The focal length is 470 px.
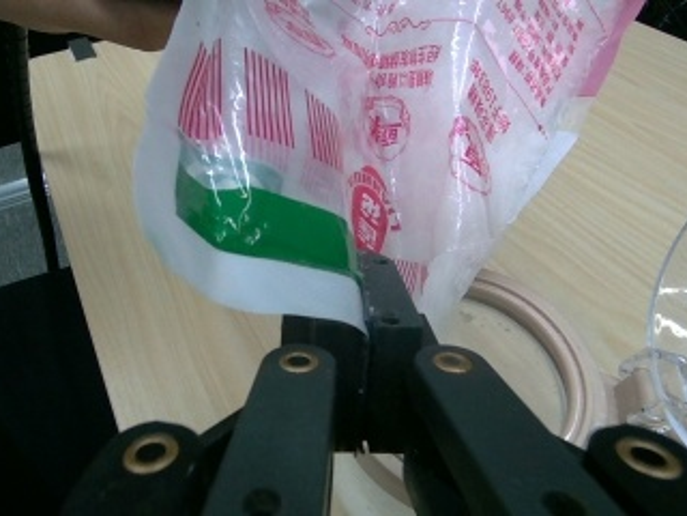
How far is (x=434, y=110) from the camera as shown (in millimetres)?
135

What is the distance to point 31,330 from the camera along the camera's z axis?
0.333 meters

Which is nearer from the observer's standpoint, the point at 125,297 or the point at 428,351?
the point at 428,351

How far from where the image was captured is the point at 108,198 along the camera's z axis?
318mm

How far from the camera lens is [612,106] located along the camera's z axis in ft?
1.349

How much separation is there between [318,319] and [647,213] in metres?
0.320

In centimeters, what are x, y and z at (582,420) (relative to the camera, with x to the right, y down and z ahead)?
(6.6, 4.5, 13.5)

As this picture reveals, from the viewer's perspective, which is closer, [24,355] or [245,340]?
[245,340]

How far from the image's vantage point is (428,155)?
0.139 metres

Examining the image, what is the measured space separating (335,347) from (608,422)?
9.8 cm

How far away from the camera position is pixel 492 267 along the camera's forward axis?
0.289 metres

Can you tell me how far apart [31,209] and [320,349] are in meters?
1.348

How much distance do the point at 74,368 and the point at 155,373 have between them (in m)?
0.128

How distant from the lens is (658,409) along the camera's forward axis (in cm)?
12.6

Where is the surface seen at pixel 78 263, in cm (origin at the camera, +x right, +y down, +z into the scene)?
(-16.7, 0.3, 28.0)

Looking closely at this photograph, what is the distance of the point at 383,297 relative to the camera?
9.4cm

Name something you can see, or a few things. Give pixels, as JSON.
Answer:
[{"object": "green band", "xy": [267, 226]}]

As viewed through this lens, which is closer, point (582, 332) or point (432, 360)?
point (432, 360)
